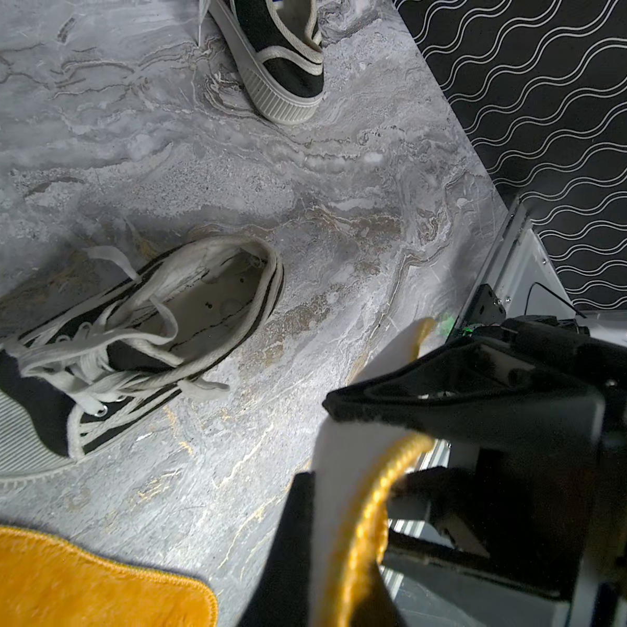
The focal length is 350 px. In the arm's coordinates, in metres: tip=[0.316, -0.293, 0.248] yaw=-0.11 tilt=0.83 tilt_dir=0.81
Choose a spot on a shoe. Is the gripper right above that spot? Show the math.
Shoe: at (35, 406)
Spot straight below the gripper: (168, 403)
Gap right in the image: about -0.081 m
Gap up in the image: about 0.007 m
Image right, in the arm's axes = (cos(yaw), sin(yaw)) = (cos(-0.11), sin(-0.11)) = (0.994, -0.110)
Image up, in the arm's axes = (-sin(yaw), cos(yaw)) = (0.110, 0.994)
Move = gap right * image right + gap up * image up = -0.081 * (0.994, -0.110) + 0.007 * (0.110, 0.994) = (-0.080, 0.016) m
Target = tip + move = (0.316, -0.293) + (-0.080, 0.016) = (0.236, -0.277) m
Distance to move = sqrt((-0.080)^2 + 0.016^2) = 0.082 m
Lined up (within 0.02 m)? 0.082 >= 0.02, so no
